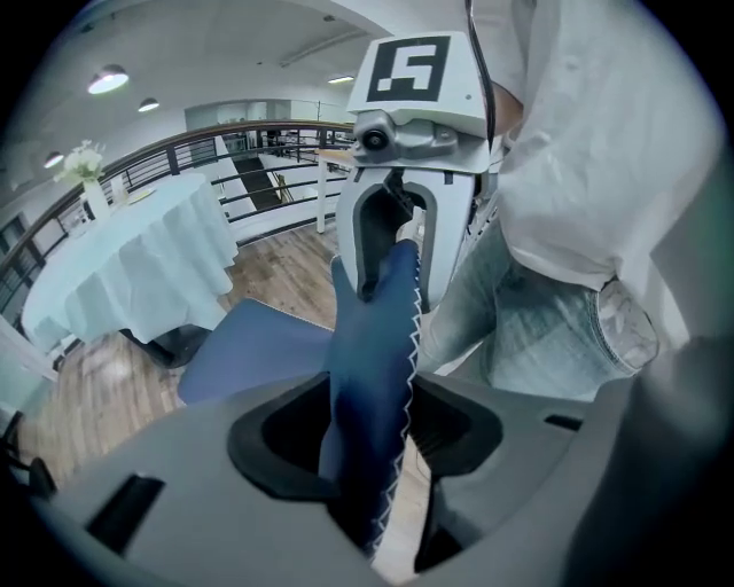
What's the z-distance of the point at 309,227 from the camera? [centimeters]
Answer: Estimated at 172.5 centimeters.
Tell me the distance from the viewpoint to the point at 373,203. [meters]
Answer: Close to 0.138 meters.
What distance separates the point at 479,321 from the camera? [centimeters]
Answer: I'd estimate 35.4 centimeters.
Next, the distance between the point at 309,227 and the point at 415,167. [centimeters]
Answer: Just about 183.0 centimeters.
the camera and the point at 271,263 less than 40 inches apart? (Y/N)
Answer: N
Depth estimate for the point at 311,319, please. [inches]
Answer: Its depth is about 40.0 inches.
